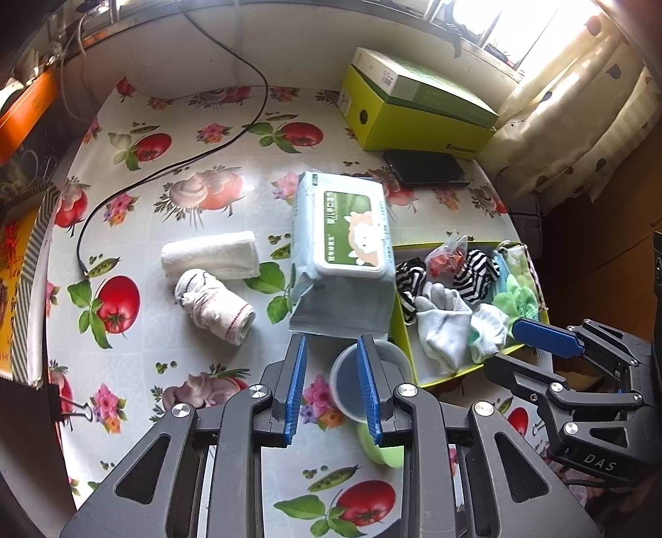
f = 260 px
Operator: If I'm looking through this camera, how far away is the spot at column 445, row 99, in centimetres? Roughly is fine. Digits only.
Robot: 29
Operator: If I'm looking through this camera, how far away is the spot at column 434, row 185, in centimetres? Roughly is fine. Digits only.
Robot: 37
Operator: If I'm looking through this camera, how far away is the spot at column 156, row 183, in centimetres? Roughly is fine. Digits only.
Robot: 27
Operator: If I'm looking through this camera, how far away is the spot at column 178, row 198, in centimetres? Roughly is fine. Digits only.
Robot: 27
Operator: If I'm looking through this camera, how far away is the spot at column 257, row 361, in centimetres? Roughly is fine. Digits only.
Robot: 23
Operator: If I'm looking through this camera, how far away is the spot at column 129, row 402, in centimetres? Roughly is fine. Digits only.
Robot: 18
